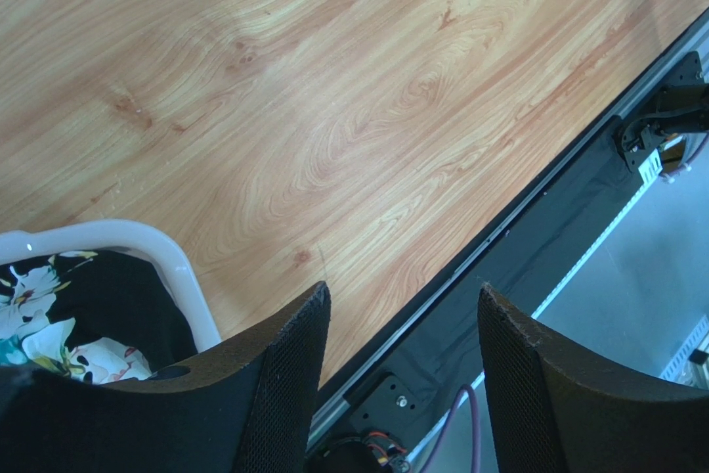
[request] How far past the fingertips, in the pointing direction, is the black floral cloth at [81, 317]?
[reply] The black floral cloth at [81, 317]: 0.5 inches.
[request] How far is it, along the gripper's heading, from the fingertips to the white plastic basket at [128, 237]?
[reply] About 2.3 inches along the axis.
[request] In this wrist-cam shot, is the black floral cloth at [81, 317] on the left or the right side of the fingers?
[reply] I'd say left.
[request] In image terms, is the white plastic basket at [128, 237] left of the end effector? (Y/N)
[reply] Y.
